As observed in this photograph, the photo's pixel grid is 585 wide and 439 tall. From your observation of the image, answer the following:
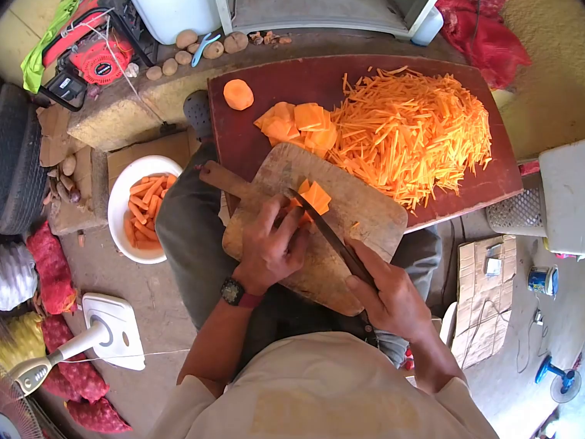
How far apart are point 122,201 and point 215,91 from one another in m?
0.581

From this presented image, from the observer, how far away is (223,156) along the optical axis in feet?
1.434

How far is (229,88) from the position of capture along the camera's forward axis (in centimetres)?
39.1

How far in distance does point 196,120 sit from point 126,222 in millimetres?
455

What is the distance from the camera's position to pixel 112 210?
683 millimetres

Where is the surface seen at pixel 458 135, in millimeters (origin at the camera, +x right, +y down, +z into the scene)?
(348, -181, 386)

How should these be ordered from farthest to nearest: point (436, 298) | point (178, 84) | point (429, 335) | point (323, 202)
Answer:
point (436, 298)
point (178, 84)
point (323, 202)
point (429, 335)

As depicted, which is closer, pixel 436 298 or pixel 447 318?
pixel 447 318

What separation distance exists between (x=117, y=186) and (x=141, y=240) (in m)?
0.223

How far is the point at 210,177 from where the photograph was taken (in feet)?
1.375

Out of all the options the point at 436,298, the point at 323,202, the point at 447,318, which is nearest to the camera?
the point at 323,202

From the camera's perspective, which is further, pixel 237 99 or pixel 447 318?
pixel 447 318

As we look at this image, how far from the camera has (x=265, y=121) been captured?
1.420ft

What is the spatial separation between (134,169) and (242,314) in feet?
2.273

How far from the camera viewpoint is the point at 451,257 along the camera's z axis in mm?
888

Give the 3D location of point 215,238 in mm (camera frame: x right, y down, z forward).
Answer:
(-154, 37, 457)

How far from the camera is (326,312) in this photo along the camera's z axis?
449mm

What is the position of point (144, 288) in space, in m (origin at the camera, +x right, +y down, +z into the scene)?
(-0.630, 0.286, 0.826)

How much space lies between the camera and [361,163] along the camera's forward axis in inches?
16.54

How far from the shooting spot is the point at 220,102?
44.9cm

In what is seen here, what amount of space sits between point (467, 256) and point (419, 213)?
696 millimetres

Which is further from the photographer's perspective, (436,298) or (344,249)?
(436,298)

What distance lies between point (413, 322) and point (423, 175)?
30.1 centimetres
